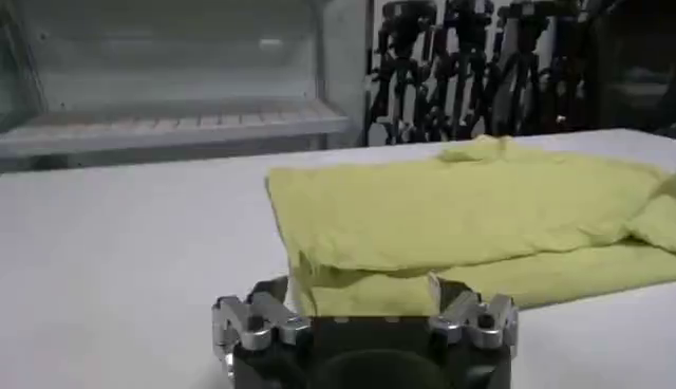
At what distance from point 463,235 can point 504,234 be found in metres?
0.039

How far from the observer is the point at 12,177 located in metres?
0.449

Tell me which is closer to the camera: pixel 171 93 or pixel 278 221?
pixel 278 221

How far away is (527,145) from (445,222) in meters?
0.342

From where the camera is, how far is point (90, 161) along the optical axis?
46.28 inches

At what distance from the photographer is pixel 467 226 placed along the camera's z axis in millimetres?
349

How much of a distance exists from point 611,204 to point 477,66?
3.557ft

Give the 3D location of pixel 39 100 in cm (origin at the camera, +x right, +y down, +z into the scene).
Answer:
(-92.8, -30.3, 107.2)

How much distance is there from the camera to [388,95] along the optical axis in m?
1.264

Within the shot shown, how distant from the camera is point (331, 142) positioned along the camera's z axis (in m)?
1.385

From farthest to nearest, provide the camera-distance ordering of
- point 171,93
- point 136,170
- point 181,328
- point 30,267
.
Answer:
point 171,93 → point 136,170 → point 30,267 → point 181,328

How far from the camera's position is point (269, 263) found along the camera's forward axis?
0.293 m

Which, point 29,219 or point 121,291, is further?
point 29,219

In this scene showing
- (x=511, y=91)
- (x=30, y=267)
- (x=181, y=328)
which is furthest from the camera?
(x=511, y=91)

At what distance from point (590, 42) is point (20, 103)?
1.621 metres

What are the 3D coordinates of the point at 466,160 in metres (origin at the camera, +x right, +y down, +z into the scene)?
(0.193, -0.059, 0.529)

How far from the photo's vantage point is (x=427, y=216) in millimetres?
367

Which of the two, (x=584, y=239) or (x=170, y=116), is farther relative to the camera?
(x=170, y=116)

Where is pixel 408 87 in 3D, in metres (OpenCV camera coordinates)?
(0.230, -0.371, 1.159)

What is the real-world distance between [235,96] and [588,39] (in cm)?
109.8

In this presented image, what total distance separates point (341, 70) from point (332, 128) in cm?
19.4

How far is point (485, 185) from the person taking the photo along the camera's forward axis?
0.443 metres

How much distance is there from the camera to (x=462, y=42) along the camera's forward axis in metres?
1.255
